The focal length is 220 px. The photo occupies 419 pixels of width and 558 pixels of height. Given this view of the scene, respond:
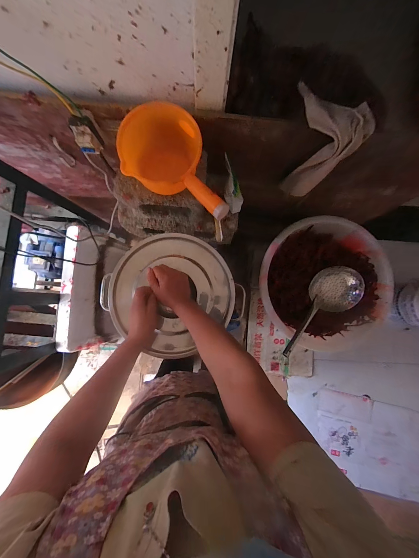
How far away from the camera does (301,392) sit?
1310mm

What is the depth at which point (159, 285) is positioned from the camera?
1.631ft

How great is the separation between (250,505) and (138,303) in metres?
0.384

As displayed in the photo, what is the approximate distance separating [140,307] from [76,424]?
8.96 inches

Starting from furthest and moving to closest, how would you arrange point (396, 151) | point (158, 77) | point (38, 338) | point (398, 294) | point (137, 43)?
point (398, 294)
point (396, 151)
point (38, 338)
point (158, 77)
point (137, 43)

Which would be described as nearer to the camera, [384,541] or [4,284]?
[384,541]

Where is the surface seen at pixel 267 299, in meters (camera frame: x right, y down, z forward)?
(0.226, 0.080, 0.840)

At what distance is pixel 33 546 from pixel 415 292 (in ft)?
4.835

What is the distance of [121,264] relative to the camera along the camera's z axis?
0.556m

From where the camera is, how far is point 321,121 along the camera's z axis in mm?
483

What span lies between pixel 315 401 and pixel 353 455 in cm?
43.5

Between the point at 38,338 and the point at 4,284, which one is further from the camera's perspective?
the point at 38,338

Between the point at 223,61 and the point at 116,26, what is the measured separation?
7.51 inches

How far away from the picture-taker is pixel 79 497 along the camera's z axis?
220 mm

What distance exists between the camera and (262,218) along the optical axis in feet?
3.621

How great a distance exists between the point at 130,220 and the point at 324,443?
65.35 inches

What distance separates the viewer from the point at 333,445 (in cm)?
132.2

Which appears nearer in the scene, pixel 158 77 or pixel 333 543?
pixel 333 543

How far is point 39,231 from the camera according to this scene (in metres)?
1.118

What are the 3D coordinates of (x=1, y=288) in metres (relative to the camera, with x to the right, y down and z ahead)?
(-0.519, 0.024, 0.539)

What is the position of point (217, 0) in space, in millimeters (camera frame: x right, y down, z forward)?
(11, -411, 318)

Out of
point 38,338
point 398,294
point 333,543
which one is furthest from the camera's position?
point 398,294

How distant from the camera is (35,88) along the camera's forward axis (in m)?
0.461
